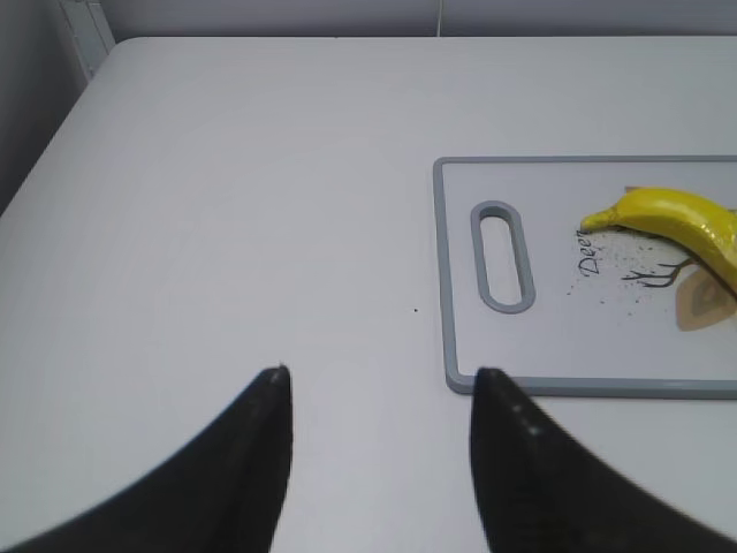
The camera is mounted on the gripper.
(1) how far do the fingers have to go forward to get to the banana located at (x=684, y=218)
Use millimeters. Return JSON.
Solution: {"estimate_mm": 298}
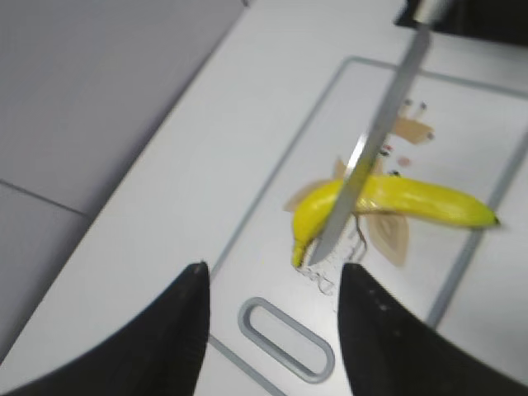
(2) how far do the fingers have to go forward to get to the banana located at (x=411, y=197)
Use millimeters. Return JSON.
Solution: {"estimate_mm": 224}
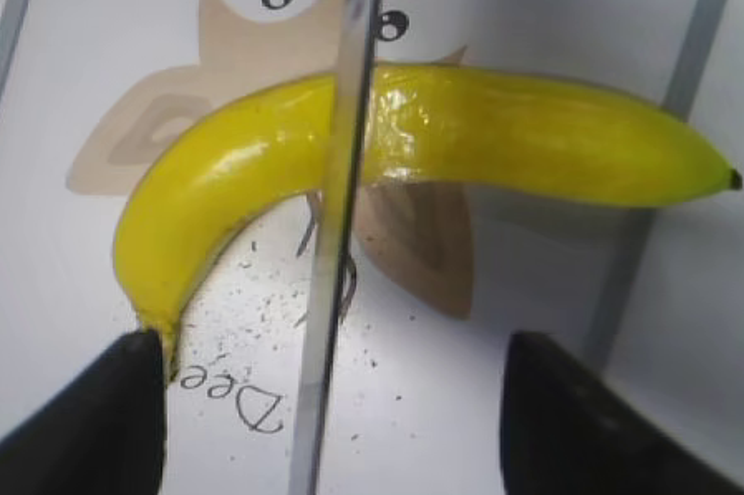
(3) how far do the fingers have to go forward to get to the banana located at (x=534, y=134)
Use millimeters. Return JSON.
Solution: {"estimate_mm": 113}
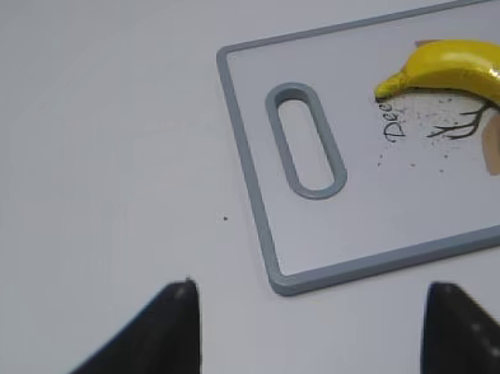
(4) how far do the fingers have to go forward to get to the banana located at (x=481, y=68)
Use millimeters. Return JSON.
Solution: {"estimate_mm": 337}
